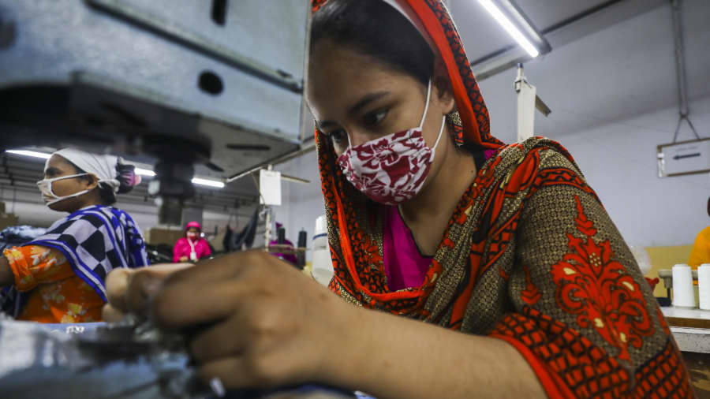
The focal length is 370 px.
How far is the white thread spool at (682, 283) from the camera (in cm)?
180.3
